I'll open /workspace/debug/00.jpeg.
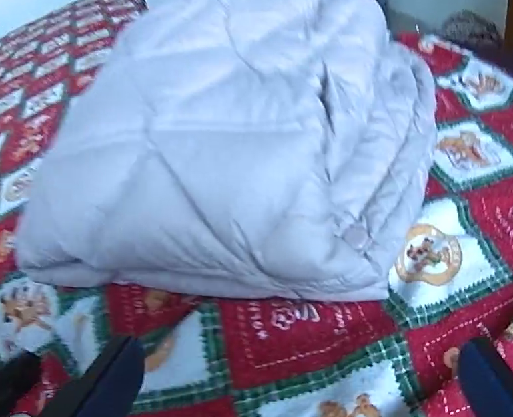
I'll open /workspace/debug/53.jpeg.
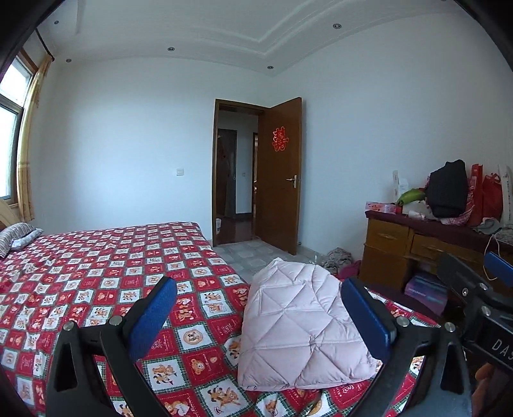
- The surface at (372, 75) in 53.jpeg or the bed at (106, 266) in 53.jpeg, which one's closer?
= bed at (106, 266) in 53.jpeg
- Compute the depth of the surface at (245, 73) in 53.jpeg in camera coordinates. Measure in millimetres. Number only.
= 2443
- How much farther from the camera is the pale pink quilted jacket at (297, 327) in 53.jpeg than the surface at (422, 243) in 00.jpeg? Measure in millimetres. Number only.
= 59
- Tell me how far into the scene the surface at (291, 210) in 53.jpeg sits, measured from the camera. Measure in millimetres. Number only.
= 2480
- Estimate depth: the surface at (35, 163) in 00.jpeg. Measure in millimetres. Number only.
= 449
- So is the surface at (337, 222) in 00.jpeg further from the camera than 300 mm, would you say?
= no
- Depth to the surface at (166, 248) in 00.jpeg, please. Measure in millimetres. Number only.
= 199
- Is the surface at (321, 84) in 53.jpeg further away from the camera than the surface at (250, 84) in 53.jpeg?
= no
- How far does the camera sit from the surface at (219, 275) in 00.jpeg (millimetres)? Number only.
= 210
